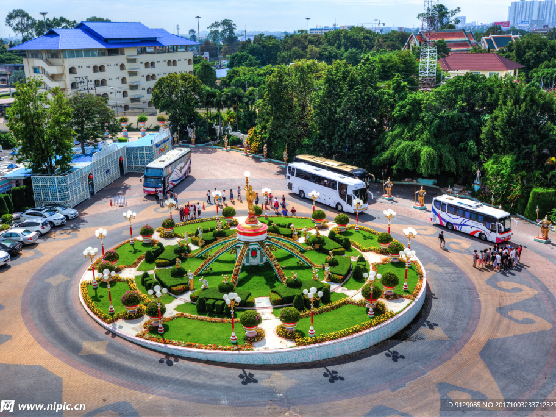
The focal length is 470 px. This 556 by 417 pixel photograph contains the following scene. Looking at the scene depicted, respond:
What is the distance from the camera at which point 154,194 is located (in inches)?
1970

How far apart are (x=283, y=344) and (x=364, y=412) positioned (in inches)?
213

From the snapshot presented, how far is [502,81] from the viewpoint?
51231mm

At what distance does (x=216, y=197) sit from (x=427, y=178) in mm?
24469

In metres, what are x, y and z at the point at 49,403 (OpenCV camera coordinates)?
(-10.21, 8.71, 20.88)

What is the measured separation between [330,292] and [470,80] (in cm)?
3373

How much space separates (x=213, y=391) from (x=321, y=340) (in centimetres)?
616

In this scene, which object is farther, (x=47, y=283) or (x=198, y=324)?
(x=47, y=283)

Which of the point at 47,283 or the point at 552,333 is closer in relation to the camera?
the point at 552,333

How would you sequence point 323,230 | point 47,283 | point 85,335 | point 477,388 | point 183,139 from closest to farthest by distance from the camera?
point 477,388
point 85,335
point 47,283
point 323,230
point 183,139

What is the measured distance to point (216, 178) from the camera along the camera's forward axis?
186ft

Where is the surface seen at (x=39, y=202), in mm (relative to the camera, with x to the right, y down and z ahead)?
(-23356, -567, 45678)

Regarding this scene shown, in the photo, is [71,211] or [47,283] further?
[71,211]

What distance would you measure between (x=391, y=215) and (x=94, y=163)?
3212cm

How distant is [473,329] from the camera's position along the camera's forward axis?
26909 millimetres

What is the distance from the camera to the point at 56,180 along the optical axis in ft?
148

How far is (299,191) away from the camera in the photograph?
5081cm

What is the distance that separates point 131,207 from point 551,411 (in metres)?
38.6

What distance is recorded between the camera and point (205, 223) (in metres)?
42.3

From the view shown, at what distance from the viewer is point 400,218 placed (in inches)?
1740

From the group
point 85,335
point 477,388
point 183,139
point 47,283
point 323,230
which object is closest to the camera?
point 477,388

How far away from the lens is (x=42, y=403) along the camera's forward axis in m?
20.9

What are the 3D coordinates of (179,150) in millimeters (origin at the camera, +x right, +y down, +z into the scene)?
(-12002, -7094, 57214)
